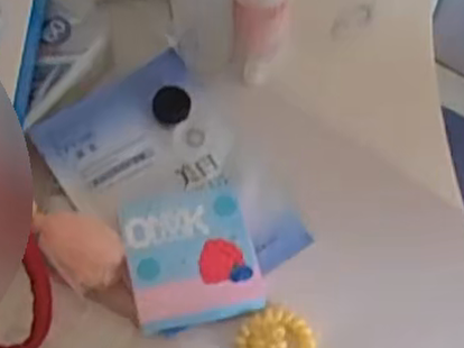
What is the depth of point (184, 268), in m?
0.447
